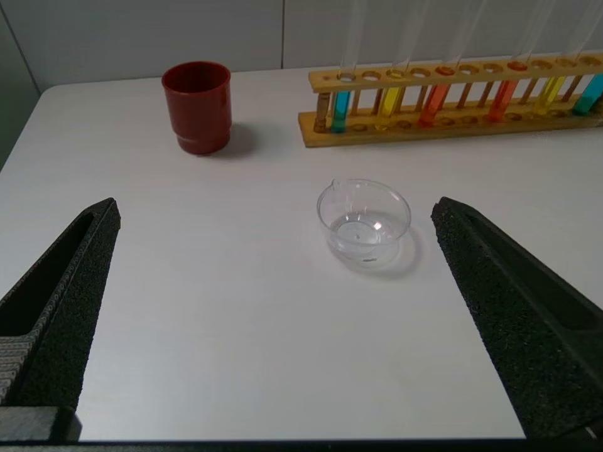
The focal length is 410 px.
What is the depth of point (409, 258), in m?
0.395
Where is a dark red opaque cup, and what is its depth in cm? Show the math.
Pixel: (196, 80)
Edge pixels: (195, 61), (198, 154)
Apparent size = √((198 - 195)² + (154 - 61)²) = 93 px
True size ≈ 11.4 cm
Distance = focal length × true size / apparent size = 410 × 11.4 / 93 = 50.3 cm
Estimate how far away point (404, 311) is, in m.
0.357
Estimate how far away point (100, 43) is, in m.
0.626
